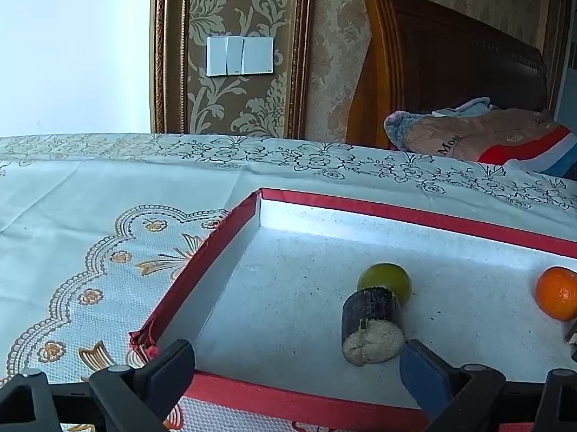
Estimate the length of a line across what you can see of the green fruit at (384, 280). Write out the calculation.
True size ≈ 3.3 cm
Edges: (362, 272), (412, 290)
Size in the image = √((412 − 362)² + (290 − 272)²) = 53 px
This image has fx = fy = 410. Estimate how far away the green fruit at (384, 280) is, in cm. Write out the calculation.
Distance = focal length × true size ÷ size in the image = 410 × 3.3 ÷ 53 = 25.5 cm
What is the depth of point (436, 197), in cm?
42.9
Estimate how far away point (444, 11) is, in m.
1.229
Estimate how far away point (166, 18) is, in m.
0.671
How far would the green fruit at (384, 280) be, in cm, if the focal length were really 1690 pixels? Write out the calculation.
Distance = focal length × true size ÷ size in the image = 1690 × 3.3 ÷ 53 = 105.2 cm
